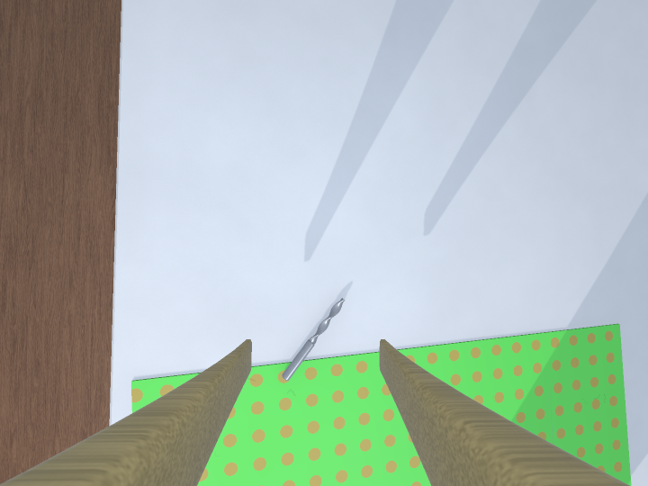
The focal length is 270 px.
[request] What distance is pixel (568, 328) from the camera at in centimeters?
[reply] 20 centimeters
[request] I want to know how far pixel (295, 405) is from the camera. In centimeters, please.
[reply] 16 centimeters
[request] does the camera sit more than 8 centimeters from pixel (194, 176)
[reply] Yes
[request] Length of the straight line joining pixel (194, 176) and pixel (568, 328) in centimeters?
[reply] 28 centimeters
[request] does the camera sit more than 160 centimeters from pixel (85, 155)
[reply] No
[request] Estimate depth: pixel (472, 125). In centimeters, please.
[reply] 19 centimeters
